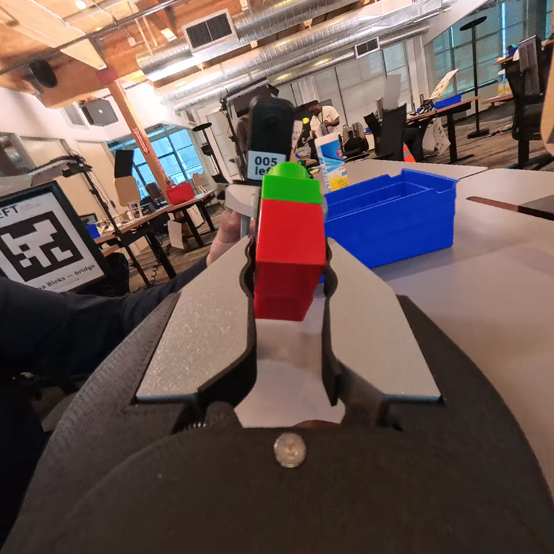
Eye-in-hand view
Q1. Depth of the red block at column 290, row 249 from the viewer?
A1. about 11.8 cm

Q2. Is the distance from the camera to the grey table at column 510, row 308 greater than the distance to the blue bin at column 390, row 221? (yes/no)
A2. no

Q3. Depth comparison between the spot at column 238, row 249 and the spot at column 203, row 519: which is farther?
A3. the spot at column 238, row 249

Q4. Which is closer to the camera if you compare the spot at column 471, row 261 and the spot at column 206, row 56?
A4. the spot at column 471, row 261

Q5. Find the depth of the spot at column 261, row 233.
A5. about 12.1 cm

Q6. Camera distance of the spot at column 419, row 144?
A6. about 407.2 cm

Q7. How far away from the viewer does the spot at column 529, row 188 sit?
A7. about 49.3 cm

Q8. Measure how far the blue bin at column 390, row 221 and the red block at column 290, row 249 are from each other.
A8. about 31.9 cm

